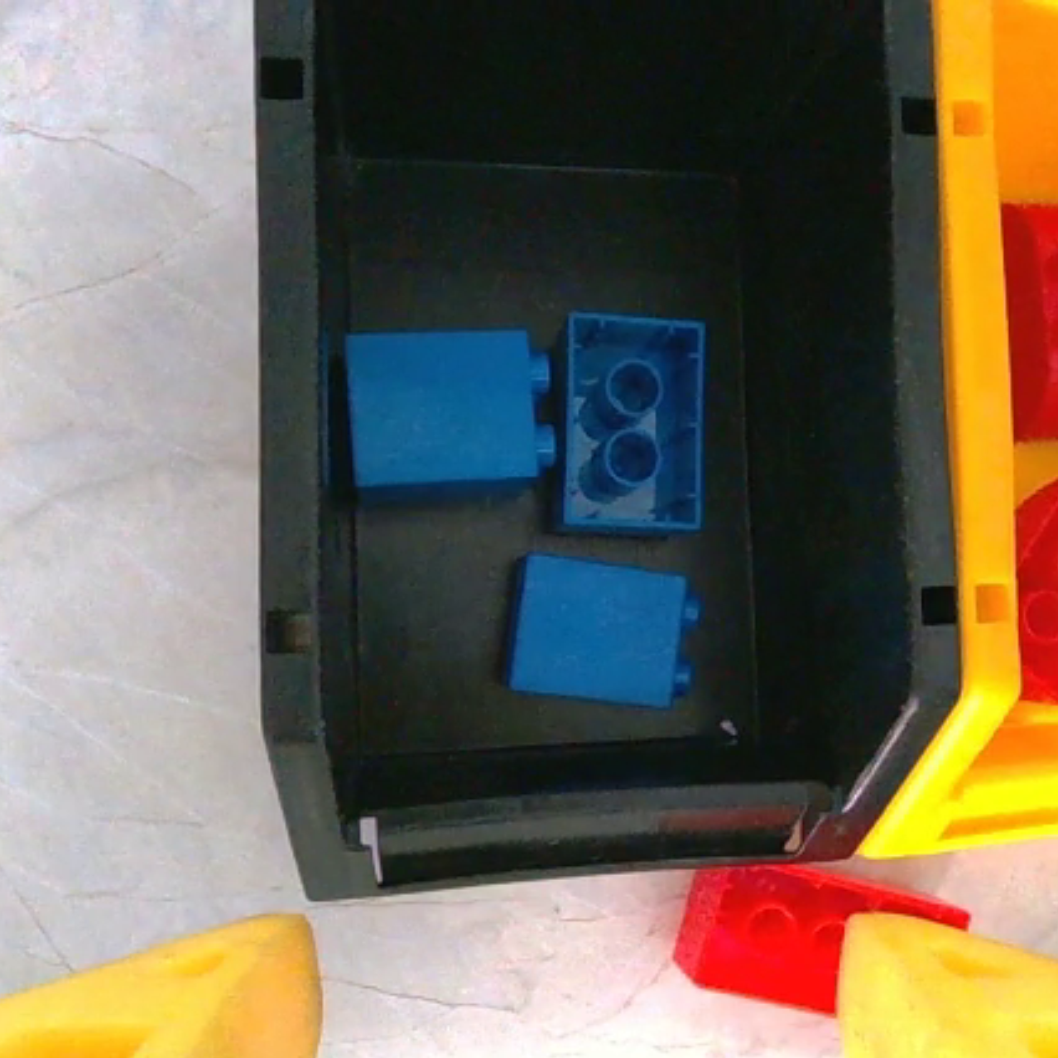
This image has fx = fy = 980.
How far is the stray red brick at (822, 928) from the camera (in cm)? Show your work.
Physical size: about 3.2 cm
Endpoints: (806, 1008), (835, 872)
Size in the image = sqrt((835 - 806)^2 + (1008 - 872)^2) = 139 px
Depth = focal length * physical size / size in the image = 980 * 3.2 / 139 = 22.6 cm
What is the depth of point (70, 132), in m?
0.224
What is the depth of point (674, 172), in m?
0.245
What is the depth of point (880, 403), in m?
0.179
